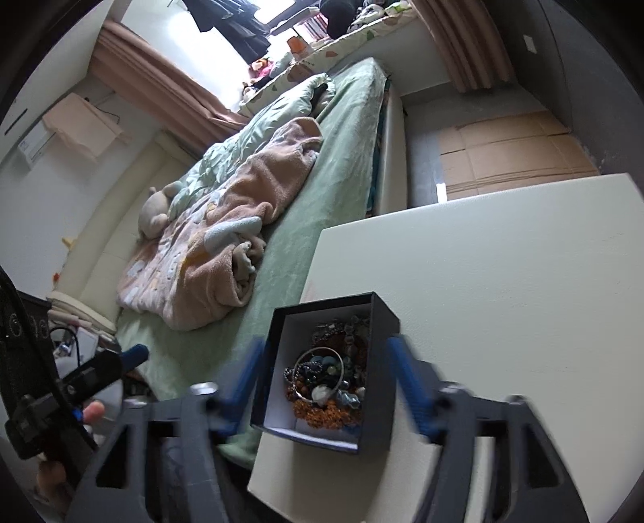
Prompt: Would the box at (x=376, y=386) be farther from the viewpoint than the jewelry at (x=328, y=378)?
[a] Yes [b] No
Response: b

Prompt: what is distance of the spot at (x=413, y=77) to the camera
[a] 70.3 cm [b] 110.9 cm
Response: b

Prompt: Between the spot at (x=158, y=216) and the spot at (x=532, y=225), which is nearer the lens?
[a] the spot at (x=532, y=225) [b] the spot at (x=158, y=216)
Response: a

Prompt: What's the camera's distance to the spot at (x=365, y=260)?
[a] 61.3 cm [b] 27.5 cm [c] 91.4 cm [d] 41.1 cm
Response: b

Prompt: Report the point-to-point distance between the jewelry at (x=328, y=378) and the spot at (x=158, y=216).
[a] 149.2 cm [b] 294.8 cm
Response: a

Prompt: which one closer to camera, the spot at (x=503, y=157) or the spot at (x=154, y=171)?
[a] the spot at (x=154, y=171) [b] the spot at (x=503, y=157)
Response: b

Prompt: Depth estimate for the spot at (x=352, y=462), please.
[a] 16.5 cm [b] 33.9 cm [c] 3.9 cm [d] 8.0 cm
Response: a

